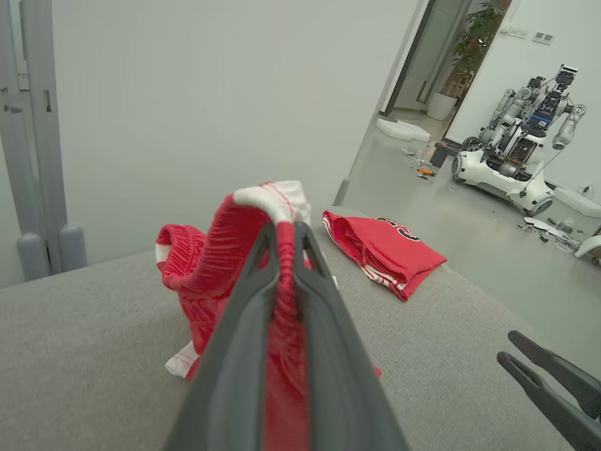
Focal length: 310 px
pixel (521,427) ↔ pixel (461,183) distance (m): 2.46
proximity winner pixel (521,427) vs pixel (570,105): pixel (521,427)
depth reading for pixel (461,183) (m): 2.53
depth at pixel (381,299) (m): 0.46
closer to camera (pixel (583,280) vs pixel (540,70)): pixel (583,280)
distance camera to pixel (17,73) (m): 0.39
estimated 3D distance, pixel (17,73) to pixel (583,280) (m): 2.38
